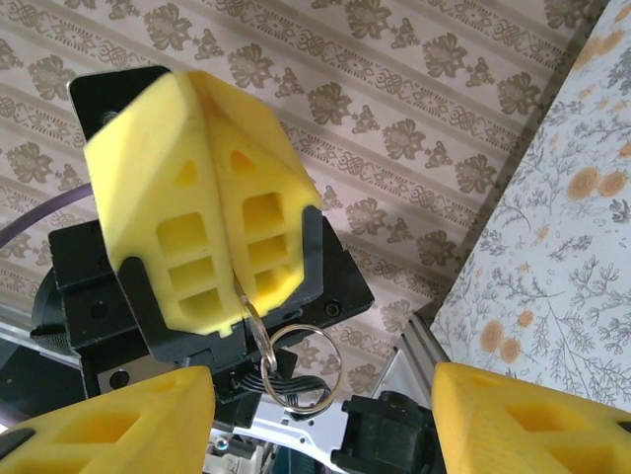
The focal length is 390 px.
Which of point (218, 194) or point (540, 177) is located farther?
point (540, 177)

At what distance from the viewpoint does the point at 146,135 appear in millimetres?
77

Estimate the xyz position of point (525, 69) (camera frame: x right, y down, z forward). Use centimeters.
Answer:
(33.1, -26.7, 61.0)

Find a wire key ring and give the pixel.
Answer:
[296,364]

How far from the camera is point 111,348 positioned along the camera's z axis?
13.0cm

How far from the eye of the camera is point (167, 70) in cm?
16.0

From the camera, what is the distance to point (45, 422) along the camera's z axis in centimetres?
6.6

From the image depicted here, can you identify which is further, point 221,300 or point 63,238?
point 63,238

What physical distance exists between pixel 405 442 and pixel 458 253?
40.3 centimetres

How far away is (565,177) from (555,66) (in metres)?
0.267

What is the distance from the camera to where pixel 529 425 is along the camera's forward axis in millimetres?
72

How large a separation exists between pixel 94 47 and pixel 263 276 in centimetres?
65.5

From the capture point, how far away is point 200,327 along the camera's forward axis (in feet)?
0.333

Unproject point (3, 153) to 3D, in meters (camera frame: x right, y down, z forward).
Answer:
(-0.507, -0.134, 0.613)

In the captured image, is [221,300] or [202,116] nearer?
[202,116]

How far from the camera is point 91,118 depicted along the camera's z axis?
14.6 centimetres

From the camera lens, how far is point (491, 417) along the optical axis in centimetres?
6.5

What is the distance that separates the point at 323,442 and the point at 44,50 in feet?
2.221
